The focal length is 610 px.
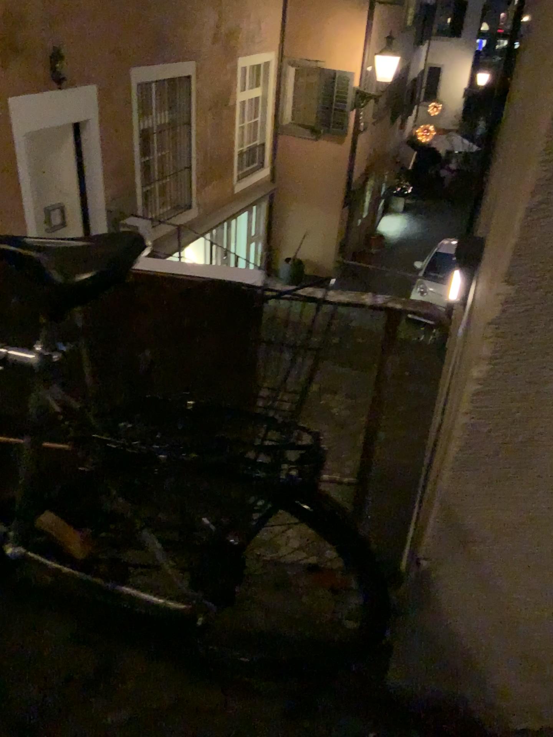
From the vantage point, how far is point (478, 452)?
3.30ft

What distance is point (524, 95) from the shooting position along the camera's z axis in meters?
0.98

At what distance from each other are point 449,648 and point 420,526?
31 centimetres

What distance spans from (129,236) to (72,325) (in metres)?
0.49

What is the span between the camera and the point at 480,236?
183cm

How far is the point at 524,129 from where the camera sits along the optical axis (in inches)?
36.5

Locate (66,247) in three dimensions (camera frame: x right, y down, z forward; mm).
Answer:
(-285, -154, 834)

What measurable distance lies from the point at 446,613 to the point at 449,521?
0.24m

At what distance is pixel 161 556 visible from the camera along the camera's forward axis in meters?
1.16

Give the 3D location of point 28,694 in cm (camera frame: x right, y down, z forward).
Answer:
(-54, 74, 135)

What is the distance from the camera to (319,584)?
4.94ft

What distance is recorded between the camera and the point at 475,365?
0.97 meters

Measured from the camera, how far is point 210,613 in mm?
1521

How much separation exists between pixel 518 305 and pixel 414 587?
2.07 feet

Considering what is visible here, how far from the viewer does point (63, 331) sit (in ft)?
4.08

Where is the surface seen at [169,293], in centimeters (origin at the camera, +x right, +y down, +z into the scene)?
(-20, -13, 119)
